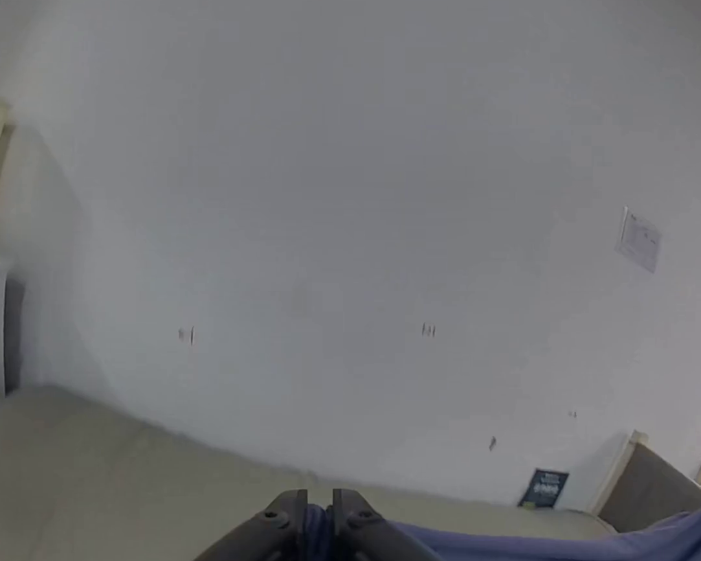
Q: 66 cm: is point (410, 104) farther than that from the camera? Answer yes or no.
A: Yes.
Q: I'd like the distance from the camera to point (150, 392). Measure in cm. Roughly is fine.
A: 95 cm.
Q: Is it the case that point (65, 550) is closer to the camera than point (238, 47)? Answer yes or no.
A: Yes.
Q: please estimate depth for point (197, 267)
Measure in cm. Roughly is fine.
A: 94 cm.
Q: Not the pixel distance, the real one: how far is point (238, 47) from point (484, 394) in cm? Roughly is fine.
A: 124 cm.
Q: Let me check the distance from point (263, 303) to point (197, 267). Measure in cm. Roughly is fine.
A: 21 cm.
